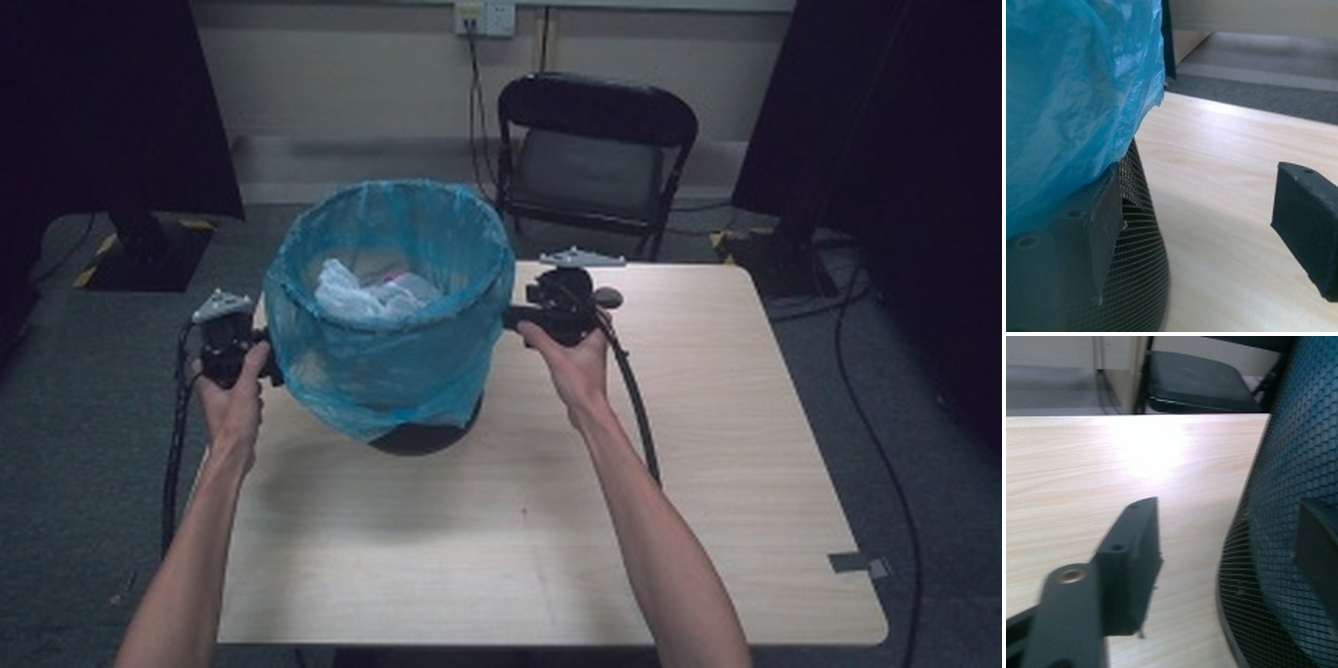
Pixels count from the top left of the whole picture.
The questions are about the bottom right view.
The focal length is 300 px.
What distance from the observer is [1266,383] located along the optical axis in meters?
1.036

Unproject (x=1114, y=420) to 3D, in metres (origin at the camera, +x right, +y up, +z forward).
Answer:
(-0.065, 0.094, 0.356)

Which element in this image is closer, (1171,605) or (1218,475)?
(1171,605)

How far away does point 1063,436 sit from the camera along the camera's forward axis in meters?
0.317

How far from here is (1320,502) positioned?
0.316 ft

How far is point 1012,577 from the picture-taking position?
203 millimetres

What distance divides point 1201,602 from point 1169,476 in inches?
5.30

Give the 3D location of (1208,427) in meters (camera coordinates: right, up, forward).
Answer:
(0.048, 0.095, 0.383)

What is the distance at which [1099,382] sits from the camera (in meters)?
1.712

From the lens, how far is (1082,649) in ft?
0.167

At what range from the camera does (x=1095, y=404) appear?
5.244 ft

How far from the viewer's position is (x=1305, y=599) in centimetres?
12.1

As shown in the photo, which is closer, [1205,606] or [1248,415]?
[1205,606]

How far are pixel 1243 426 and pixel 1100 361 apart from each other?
45.25 inches

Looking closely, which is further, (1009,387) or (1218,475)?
(1009,387)

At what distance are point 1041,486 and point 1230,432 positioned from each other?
236 millimetres

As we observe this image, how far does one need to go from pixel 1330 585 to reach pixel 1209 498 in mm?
215

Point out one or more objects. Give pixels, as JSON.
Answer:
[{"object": "round black bin", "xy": [1265, 627]}]
